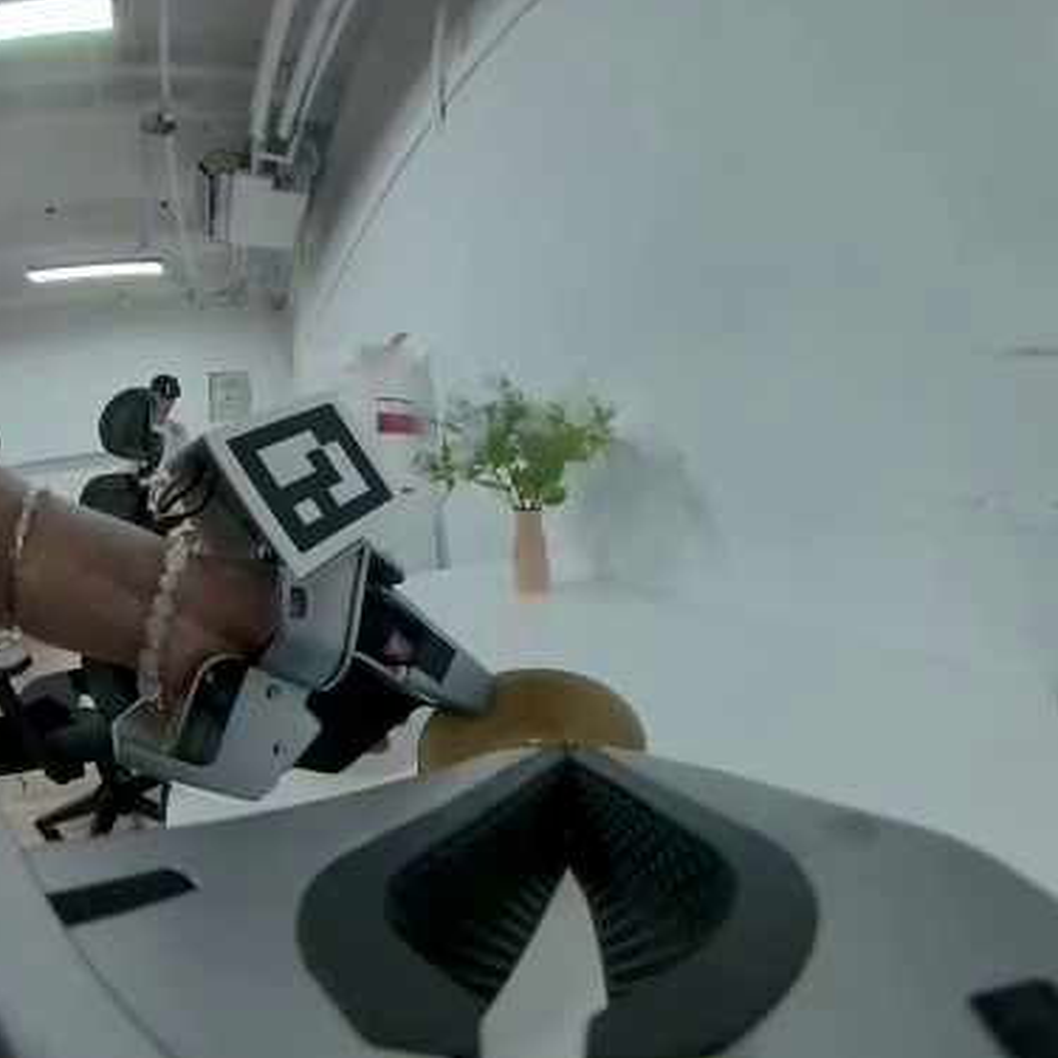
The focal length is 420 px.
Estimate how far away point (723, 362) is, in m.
0.50
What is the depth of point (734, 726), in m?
0.31
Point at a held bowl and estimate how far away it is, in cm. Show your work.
Location: (523, 709)
Opposite edges: (425, 727), (630, 705)
Apparent span = √((630 − 425)² + (727 − 705)²) = 206 px
Physical span ≈ 11.6 cm
Depth = focal length × physical span / apparent span = 420 × 11.6 / 206 = 23.7 cm
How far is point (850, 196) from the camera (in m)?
0.33
